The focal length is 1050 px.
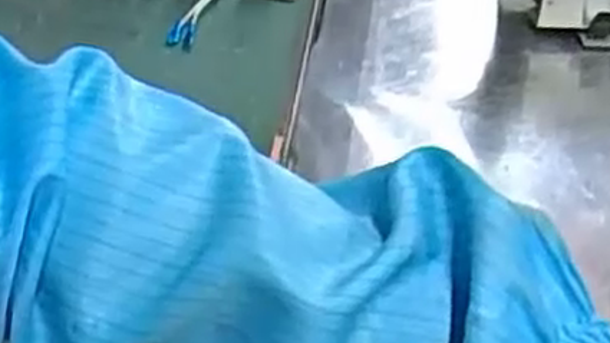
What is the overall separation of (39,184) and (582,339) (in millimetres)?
159

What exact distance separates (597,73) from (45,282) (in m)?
0.556

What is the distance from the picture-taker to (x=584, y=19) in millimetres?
768

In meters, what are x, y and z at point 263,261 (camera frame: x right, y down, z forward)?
(-0.012, 0.025, 0.298)

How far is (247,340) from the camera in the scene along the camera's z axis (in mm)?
308

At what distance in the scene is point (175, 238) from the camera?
311 mm

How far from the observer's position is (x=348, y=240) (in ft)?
1.057

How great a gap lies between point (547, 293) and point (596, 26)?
0.512m

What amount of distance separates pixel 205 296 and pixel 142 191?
3.8 centimetres

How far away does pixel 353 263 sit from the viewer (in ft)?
1.022

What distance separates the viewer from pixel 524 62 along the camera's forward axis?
2.519 ft

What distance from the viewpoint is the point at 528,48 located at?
783 mm

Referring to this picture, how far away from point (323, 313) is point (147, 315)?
5.2 cm

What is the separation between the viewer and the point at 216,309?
0.303 meters

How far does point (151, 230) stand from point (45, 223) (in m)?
0.031

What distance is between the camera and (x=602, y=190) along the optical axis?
2.060ft

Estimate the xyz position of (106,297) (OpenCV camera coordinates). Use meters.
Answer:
(-0.059, 0.037, 0.311)

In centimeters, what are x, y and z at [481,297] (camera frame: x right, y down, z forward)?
(4.7, 3.4, 28.8)
